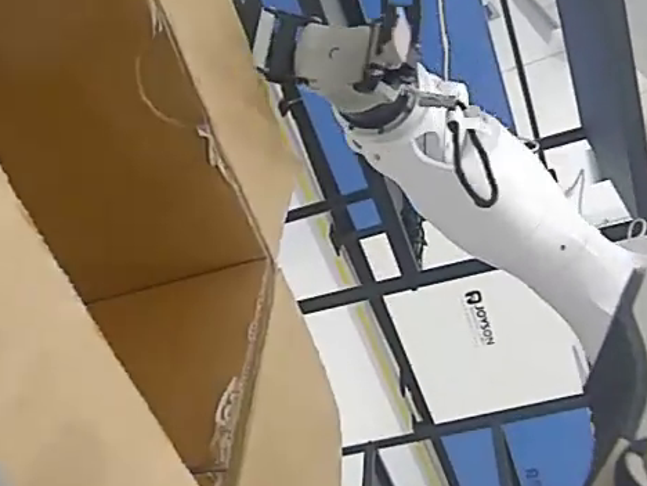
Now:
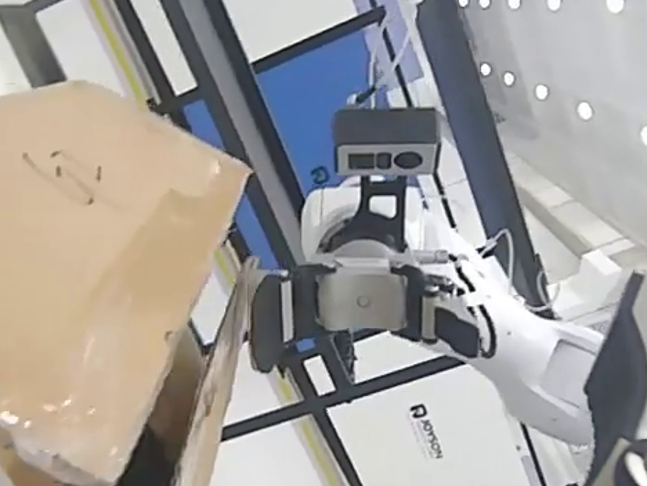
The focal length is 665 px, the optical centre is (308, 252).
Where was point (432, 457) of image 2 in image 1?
[483, 343]
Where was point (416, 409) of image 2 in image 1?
[471, 295]
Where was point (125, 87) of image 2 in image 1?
out of view
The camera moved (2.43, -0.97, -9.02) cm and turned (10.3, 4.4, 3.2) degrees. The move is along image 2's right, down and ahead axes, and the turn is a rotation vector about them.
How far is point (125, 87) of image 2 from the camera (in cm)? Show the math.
In image 1: out of view, so can't triangulate
Depth by eye ≈ 292.1 cm
